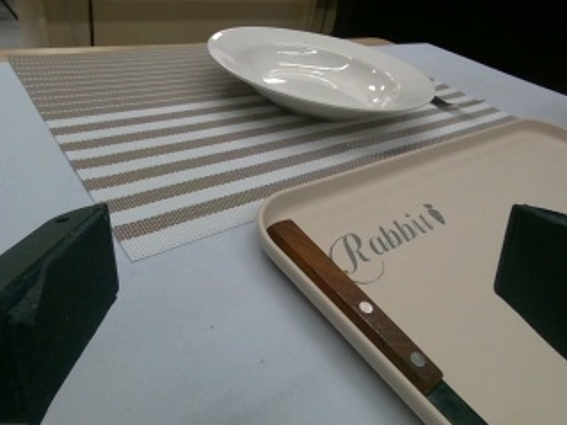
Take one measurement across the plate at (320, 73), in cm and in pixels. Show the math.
Actual span ~ 19.2 cm
Edges: (209, 54), (431, 98)
Apparent span = sqrt((431 - 209)**2 + (98 - 54)**2) = 226 px
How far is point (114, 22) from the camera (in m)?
1.397
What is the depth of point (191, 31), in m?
1.600
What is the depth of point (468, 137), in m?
0.334
